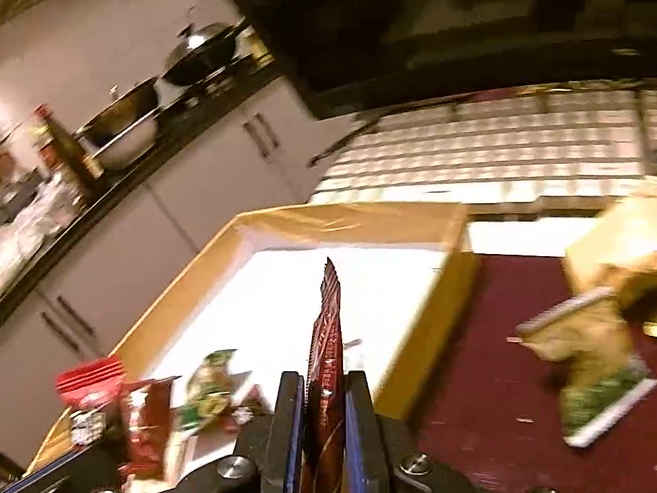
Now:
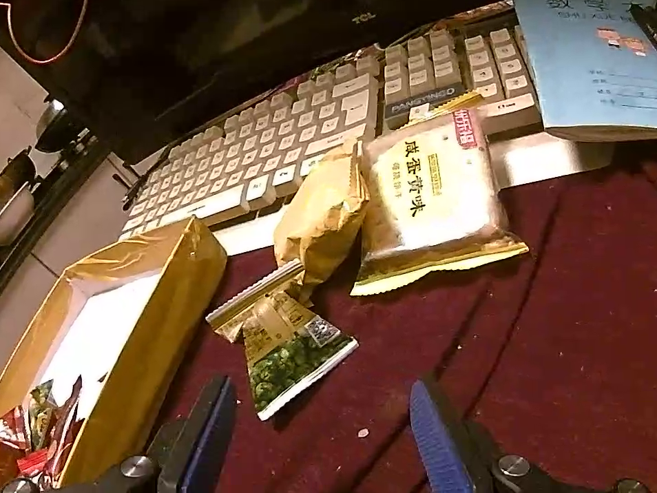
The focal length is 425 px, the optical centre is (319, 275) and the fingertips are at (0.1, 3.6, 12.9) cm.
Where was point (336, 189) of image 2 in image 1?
out of view
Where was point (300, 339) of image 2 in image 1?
[626, 370]
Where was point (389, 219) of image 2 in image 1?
out of view
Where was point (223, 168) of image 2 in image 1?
[468, 156]
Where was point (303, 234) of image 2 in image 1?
[625, 265]
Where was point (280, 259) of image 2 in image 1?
[587, 281]
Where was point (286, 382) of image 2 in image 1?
[600, 409]
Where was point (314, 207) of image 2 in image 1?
[634, 242]
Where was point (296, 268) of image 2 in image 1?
[610, 295]
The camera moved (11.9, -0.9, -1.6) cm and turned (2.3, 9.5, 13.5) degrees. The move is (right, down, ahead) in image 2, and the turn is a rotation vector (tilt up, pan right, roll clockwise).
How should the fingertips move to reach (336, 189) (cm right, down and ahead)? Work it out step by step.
Same point in image 1: out of view, so can't triangulate
Depth ≈ 19.3 cm
Right of the camera = (x − centre x) × depth / focal length = (336 − 319) × 19.3 / 425 = 0.8 cm
Down from the camera = (y − centre y) × depth / focal length = (189 − 275) × 19.3 / 425 = -3.9 cm
From the fingertips = (right, down, depth) − fingertips = (0.8, -3.9, 19.3) − (0.1, 3.6, 12.9) = (0.7, -7.5, 6.4) cm
Between the fingers? no
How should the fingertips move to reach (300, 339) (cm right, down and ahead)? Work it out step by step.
Same point in image 1: (626, 370)
Lens distortion: too large to triangulate
Depth ≈ 17.8 cm
Right of the camera = (x − centre x) × depth / focal length = (300 − 319) × 17.8 / 425 = -0.8 cm
Down from the camera = (y − centre y) × depth / focal length = (339 − 275) × 17.8 / 425 = 2.7 cm
From the fingertips = (right, down, depth) − fingertips = (-0.8, 2.7, 17.8) − (0.1, 3.6, 12.9) = (-0.9, -0.9, 4.9) cm
Between the fingers? no
